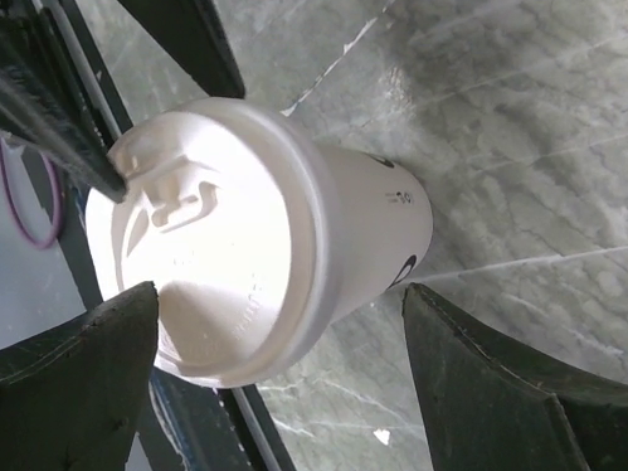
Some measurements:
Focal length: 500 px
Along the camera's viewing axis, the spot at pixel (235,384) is 143 millimetres out.
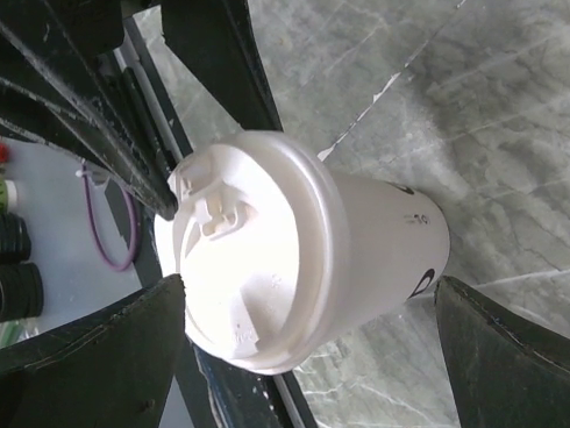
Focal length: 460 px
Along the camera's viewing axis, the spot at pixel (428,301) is 245 millimetres out.
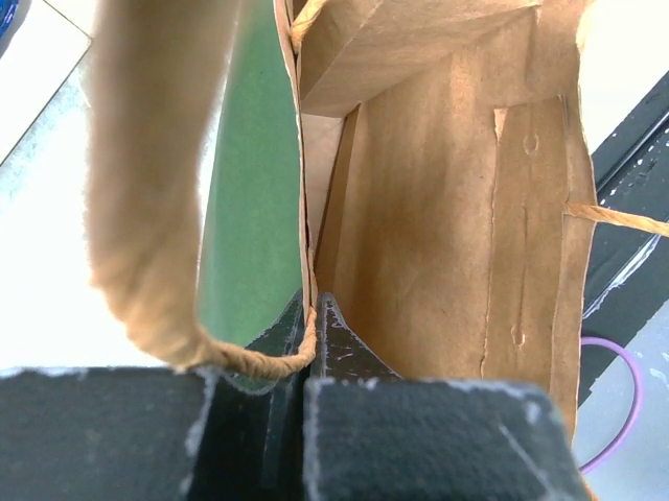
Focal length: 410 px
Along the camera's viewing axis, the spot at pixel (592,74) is 378 millimetres out.
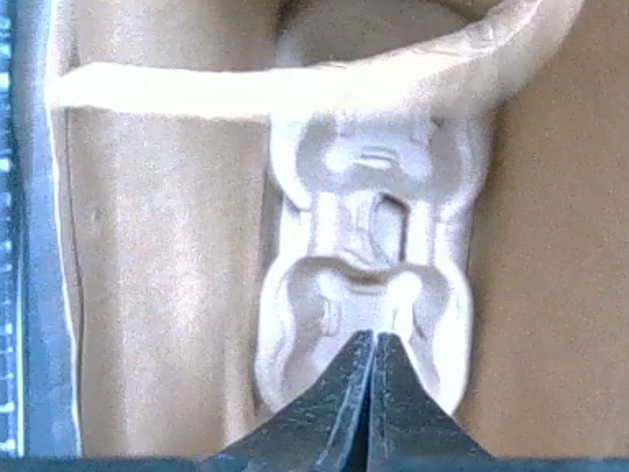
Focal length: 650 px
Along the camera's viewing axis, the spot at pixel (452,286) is 301 millimetres out.
